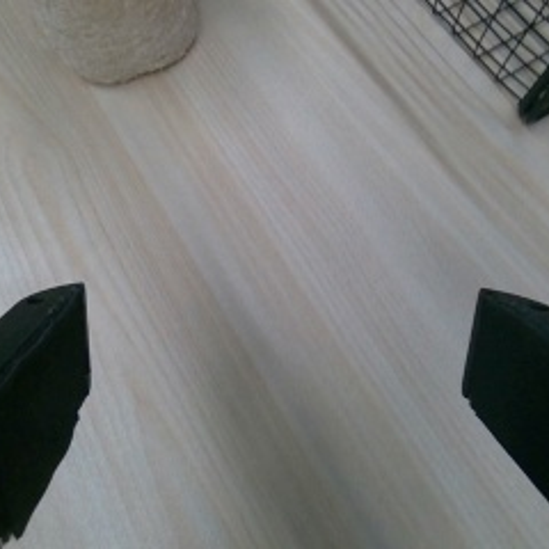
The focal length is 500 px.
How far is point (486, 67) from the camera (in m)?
0.194
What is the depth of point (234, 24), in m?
0.210
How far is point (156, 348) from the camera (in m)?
0.173
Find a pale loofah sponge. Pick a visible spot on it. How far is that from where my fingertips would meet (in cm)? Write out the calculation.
Where the fingertips would meet: at (267, 303), depth ≈ 11.2 cm
Pale loofah sponge: at (122, 40), depth ≈ 18.8 cm
Ahead = object depth − fingertip depth = 18.8 − 11.2 = 7.6 cm
Right of the fingertips ≈ -4.9 cm
Down from the fingertips ≈ -9.5 cm
Distance = √(ahead² + right² + down²) = √(7.6² + (-4.9)² + (-9.5)²) = 13.1 cm
